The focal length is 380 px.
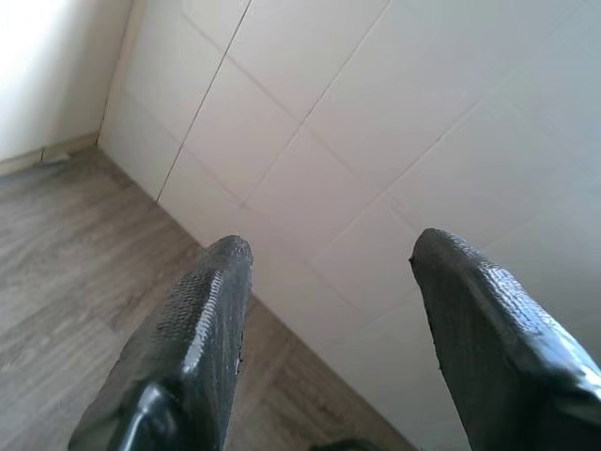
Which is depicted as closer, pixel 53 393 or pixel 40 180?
pixel 53 393

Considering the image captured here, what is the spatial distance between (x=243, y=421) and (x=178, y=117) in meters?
0.66

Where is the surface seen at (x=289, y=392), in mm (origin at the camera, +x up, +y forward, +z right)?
(-398, 871, -28)

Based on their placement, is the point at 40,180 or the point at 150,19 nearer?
the point at 150,19

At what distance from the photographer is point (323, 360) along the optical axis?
97.2cm

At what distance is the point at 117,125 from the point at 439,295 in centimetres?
98.4

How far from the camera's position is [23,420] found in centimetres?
59.2

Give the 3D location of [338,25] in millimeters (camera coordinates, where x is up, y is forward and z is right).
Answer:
(304, 593, 57)

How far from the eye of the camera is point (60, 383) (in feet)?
2.11

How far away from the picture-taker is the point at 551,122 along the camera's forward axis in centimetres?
53.2

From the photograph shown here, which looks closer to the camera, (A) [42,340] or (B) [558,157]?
(B) [558,157]

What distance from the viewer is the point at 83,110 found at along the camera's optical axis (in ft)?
2.77

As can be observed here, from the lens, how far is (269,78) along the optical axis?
2.255 feet

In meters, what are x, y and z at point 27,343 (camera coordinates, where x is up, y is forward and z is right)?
(-0.215, 0.652, -0.476)

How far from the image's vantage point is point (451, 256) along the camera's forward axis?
0.269ft

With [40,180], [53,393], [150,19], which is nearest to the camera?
[53,393]

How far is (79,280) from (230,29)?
1.894ft

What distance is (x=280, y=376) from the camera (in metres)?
0.88

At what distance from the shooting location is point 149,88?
824 mm

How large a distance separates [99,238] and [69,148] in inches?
9.47

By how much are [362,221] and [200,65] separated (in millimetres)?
442

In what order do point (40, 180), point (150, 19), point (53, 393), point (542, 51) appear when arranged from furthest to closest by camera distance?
point (40, 180), point (150, 19), point (53, 393), point (542, 51)

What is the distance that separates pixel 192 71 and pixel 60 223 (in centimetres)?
43.6
